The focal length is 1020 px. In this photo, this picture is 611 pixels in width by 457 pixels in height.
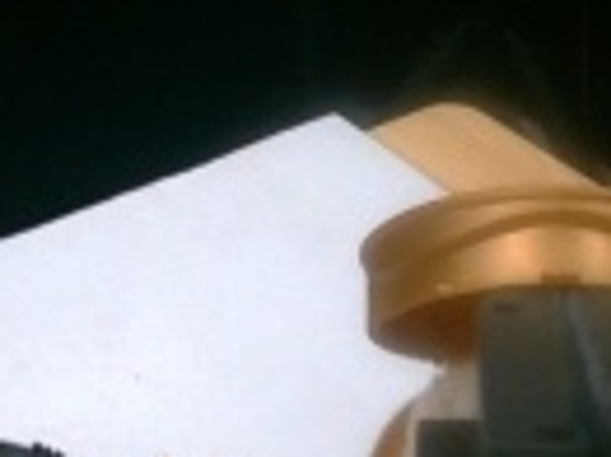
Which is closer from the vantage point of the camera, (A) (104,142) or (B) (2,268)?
(B) (2,268)

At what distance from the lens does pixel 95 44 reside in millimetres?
922

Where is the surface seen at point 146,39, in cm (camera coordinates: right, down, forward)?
(-13.4, -16.4, 95.1)

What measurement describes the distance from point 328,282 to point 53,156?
50.3 centimetres

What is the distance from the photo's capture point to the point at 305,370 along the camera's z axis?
454 millimetres

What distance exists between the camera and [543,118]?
59.63 inches

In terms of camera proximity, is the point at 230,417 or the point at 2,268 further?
the point at 2,268

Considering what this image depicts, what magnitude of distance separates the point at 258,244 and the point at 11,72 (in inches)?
17.26

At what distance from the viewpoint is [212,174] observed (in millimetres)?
581

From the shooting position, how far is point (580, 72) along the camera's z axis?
4.723 ft

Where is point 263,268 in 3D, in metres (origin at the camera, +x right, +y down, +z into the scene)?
(-0.019, 0.020, 0.513)

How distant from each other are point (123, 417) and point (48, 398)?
3.4 cm

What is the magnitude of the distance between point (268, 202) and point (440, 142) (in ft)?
0.441

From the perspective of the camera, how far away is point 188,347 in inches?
18.48

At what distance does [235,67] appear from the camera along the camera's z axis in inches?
40.14

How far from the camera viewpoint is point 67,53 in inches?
35.90

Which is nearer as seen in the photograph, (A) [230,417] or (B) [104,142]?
(A) [230,417]
